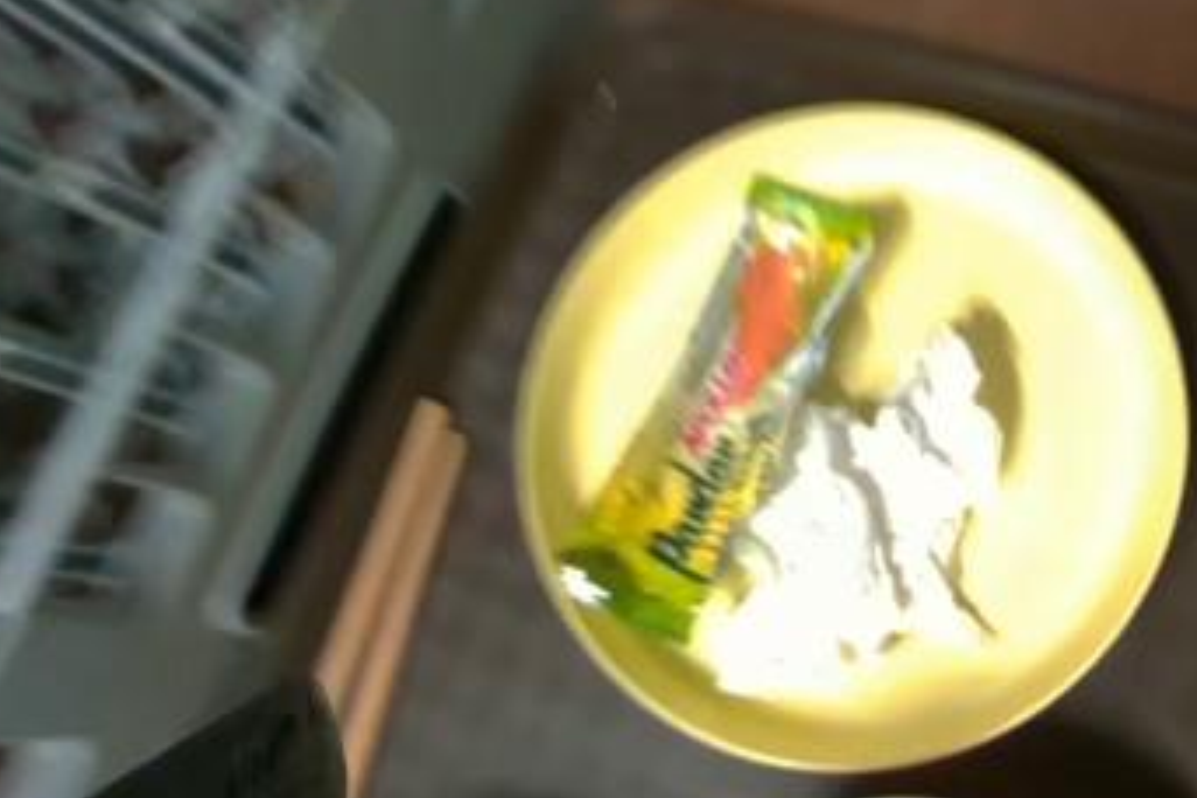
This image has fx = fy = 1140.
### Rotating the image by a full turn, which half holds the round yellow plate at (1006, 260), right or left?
Right

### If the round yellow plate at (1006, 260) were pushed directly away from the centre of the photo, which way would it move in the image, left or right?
Right

